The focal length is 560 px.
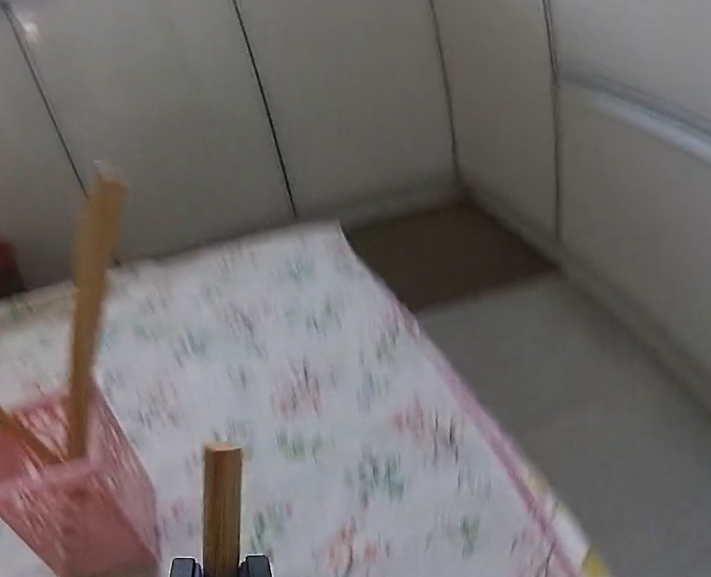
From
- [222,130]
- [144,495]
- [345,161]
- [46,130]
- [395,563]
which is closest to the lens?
[395,563]

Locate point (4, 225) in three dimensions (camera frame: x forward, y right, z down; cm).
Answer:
(99.7, -70.5, -16.9)

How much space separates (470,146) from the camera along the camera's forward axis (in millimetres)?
1222

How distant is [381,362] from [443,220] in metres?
0.937

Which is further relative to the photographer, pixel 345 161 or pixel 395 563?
pixel 345 161

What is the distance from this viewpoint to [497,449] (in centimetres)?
33.4

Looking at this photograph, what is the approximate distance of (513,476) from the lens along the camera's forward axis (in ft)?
1.032

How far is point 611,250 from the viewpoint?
0.870 m

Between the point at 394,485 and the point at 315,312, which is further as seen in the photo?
the point at 315,312

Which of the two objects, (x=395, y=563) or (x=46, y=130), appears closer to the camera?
(x=395, y=563)

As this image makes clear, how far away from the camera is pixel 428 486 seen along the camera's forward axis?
1.042 feet

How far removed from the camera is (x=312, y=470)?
0.340 metres

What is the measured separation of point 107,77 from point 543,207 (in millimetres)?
852

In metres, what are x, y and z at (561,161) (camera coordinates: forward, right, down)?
(0.924, 0.365, -0.236)

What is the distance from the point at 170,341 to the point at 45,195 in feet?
2.429

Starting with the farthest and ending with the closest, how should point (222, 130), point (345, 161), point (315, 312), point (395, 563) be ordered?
point (345, 161) > point (222, 130) > point (315, 312) > point (395, 563)

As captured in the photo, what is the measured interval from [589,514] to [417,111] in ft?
2.975

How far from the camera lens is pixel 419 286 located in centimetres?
108.5

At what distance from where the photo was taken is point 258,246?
1.984 feet

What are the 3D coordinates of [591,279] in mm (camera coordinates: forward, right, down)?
(955, 429, -38)

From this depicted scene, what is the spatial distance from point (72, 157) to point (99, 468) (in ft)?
3.036

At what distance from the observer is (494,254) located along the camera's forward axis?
1.160 metres

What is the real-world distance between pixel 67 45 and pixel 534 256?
0.998 m
